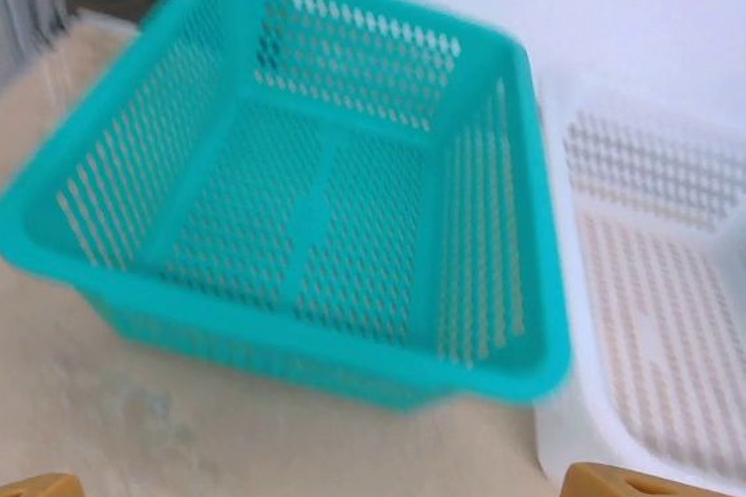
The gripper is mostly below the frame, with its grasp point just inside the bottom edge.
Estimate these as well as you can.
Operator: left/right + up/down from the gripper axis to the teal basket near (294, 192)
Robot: To line the gripper up with the teal basket near (294, 192) in its own frame, it should move 1.9 centimetres left and 3.1 centimetres down.
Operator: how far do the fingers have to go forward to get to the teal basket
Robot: Along the tool axis, the teal basket sits beyond the tool tip by 33.8 centimetres.
